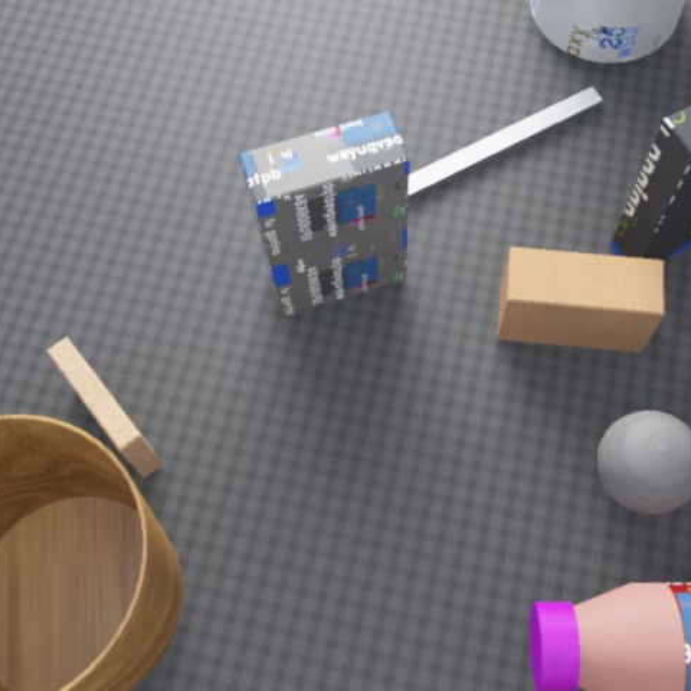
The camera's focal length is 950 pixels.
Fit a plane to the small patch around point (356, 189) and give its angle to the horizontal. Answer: 90 deg
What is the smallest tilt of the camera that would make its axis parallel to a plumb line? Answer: 23 deg
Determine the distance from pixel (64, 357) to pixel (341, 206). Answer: 12 centimetres
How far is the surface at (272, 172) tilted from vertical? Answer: 90 deg
